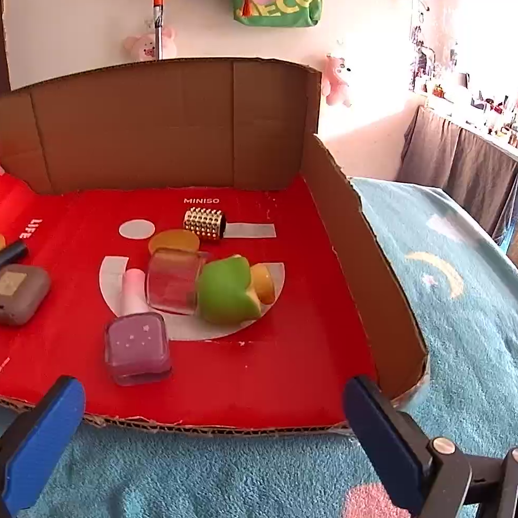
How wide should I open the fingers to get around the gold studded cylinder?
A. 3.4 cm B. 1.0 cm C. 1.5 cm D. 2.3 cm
A

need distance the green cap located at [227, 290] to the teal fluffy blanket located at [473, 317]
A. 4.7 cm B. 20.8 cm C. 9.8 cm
B

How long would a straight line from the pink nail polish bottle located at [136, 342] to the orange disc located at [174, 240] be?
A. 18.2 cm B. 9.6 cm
B

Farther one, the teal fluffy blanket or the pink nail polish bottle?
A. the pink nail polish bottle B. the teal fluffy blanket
B

